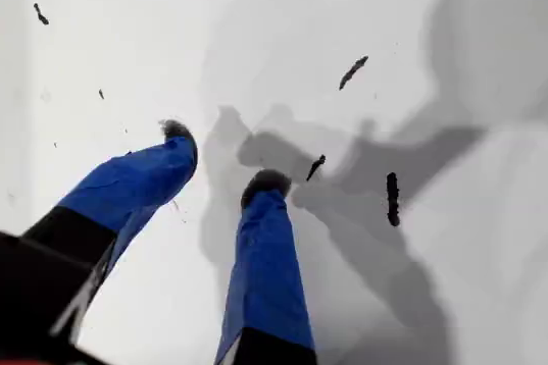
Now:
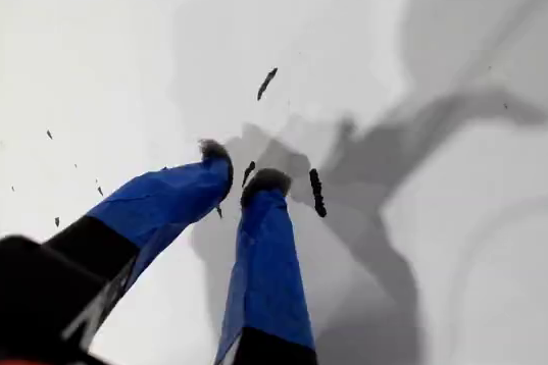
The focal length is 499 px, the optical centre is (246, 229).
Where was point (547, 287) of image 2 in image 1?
out of view
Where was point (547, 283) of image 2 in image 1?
out of view
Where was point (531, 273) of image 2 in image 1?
out of view
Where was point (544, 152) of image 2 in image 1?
out of view
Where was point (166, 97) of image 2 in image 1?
[237, 77]
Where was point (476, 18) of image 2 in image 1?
out of view
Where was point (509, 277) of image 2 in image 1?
out of view
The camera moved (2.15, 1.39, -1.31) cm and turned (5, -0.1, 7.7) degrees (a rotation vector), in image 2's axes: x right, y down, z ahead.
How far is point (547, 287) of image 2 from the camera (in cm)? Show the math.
Same point in image 1: out of view, so can't triangulate
Depth ≈ 15.0 cm
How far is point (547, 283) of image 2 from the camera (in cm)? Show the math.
Same point in image 1: out of view, so can't triangulate
Depth ≈ 15.0 cm
